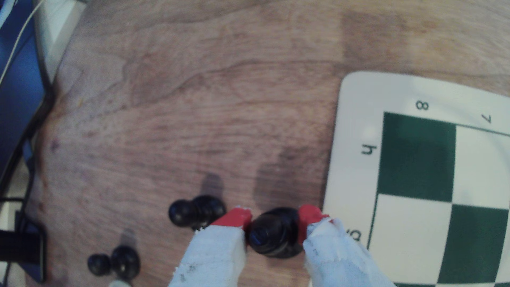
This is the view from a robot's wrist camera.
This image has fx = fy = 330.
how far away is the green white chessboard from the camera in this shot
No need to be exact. About 13 centimeters
